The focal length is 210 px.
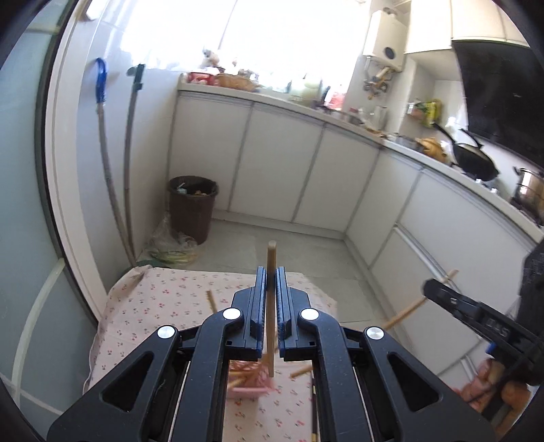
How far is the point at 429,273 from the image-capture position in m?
0.687

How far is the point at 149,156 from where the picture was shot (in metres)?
0.786

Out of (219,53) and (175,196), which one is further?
(219,53)

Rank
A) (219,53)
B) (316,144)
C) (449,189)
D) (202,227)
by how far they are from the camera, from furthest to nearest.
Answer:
(219,53) > (316,144) > (202,227) > (449,189)

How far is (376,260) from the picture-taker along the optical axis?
3.470 ft

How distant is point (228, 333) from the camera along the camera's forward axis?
72mm

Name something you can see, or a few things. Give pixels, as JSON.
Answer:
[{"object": "chopstick", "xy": [271, 306]}]

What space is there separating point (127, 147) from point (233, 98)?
680 mm

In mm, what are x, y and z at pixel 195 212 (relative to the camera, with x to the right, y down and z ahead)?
(-354, -44, 926)

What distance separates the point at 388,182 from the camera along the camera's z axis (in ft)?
3.432

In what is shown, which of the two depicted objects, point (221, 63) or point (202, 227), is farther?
point (221, 63)

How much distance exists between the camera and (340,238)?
1465mm

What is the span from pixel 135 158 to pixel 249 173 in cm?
63.3

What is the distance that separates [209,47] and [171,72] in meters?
0.617

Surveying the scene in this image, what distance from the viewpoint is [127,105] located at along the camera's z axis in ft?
1.552

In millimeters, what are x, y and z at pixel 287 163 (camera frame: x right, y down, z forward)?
(84, -325, 1142)

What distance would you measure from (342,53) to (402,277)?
1751 mm

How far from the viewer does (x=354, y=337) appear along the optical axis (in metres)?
0.070
